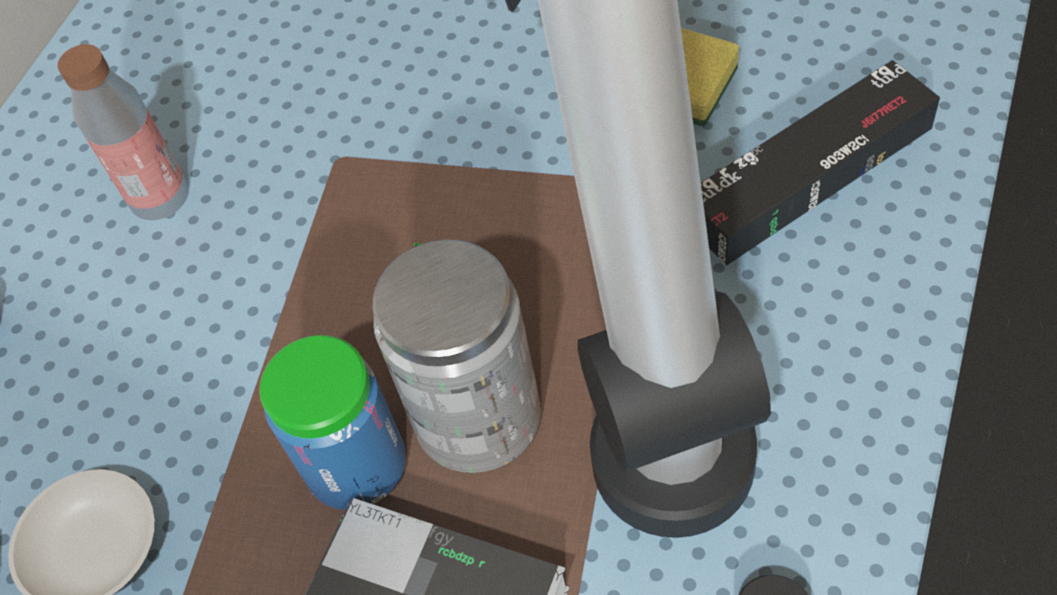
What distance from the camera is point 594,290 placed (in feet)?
2.766

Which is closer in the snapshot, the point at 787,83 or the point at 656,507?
the point at 656,507

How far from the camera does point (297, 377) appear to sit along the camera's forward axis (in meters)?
0.696

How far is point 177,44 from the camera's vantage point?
1.020 metres

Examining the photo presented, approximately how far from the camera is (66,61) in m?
0.810

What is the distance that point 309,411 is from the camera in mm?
683

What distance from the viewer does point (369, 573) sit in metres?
0.713

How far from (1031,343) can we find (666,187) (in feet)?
3.822

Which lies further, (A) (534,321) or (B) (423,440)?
(A) (534,321)

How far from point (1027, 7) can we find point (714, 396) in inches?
19.65

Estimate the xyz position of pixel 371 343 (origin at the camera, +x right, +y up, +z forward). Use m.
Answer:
(-0.108, -0.032, 0.839)

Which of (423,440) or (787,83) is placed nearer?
(423,440)

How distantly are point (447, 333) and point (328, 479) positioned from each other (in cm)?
13.5

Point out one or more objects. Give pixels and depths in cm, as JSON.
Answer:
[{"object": "bottle", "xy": [122, 134], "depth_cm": 84.2}, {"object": "jar", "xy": [333, 420], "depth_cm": 68.0}]

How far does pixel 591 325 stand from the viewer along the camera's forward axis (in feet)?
2.715

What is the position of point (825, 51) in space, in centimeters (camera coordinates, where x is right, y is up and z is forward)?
(22.9, 18.9, 94.0)

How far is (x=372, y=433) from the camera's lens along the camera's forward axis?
0.713 meters

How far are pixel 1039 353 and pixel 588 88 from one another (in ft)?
3.980
